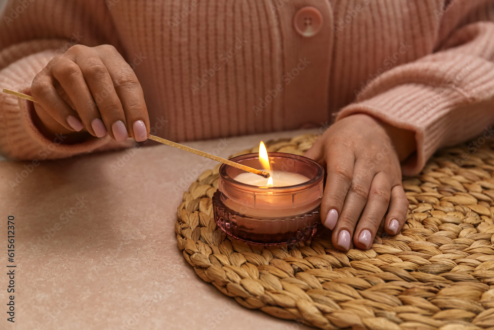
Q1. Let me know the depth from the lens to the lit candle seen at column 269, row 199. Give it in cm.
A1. Close to 48.4 cm.

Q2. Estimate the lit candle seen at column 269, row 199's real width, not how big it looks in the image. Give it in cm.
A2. Roughly 8.8 cm.

